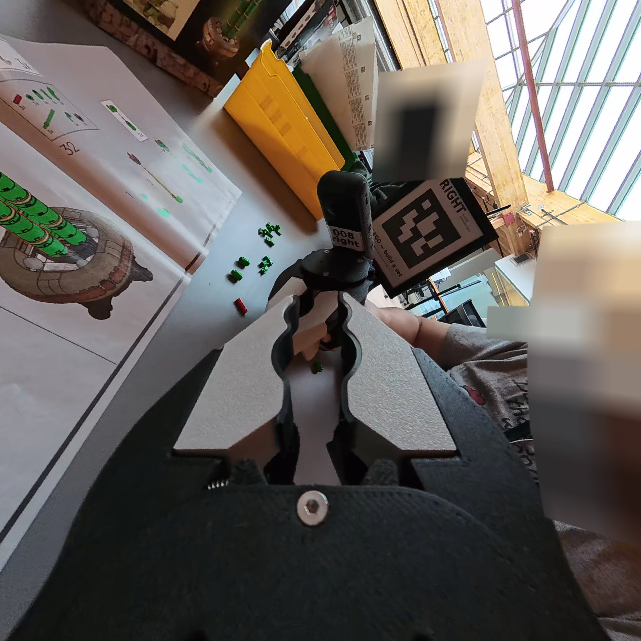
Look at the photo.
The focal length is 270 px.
[request] What's the distance between the red pin at 240,306 and the open instruction booklet at 86,208 in centimetres?
[reply] It comes to 12.7 cm.
[request] how much behind the red pin at 240,306 is the yellow bin at 284,132
Measure in centimetres.
[reply] Roughly 21.8 cm.
[request] How far is it from the yellow bin at 284,132 over to the point at 27,219 in centimetres?
[reply] 44.6 cm
[request] what is distance of the point at 35,494 to the camera
Measure in centimetres.
[reply] 10.7 cm, roughly.
[request] How far would I have to move to get from the point at 161,51 to the point at 477,409 in a straight line in centimetres?
[reply] Somewhere around 48.6 cm.
[request] Can you estimate how far the point at 397,306 is from the point at 470,528 in centimetres?
[reply] 463.6 cm
[request] is the open instruction booklet at 86,208 nearer to camera compared to the point at 27,219
[reply] no
[request] Find the depth of the point at 470,528. Measure in centimetres.
[reply] About 4.7 cm.
